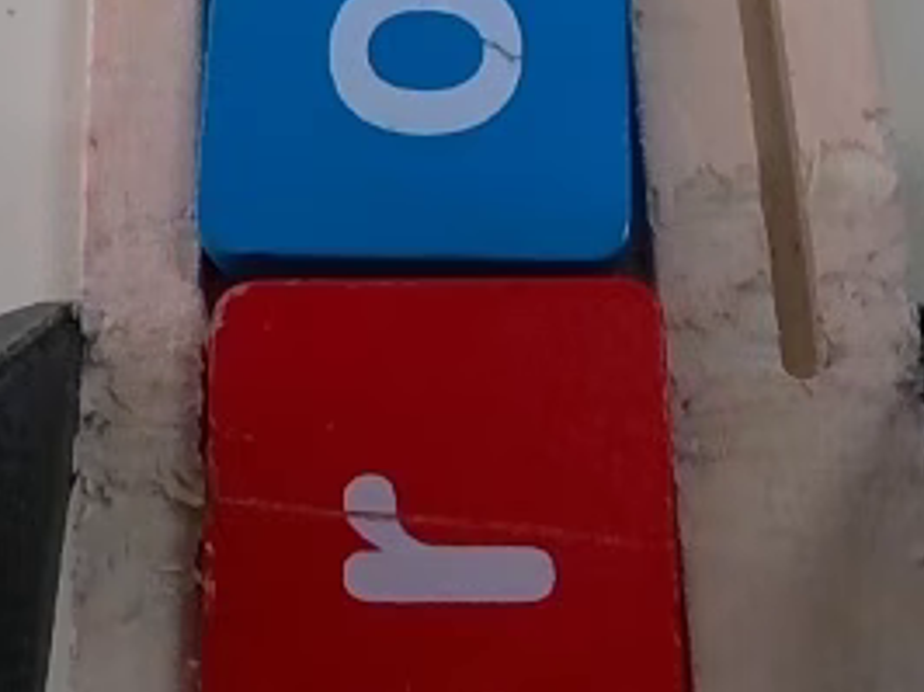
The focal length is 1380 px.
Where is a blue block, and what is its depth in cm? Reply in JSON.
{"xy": [418, 36], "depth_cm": 10.5}
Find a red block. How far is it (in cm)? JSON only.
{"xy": [442, 492], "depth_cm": 9.2}
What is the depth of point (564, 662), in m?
0.09
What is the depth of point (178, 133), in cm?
10.4
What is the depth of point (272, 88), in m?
0.10
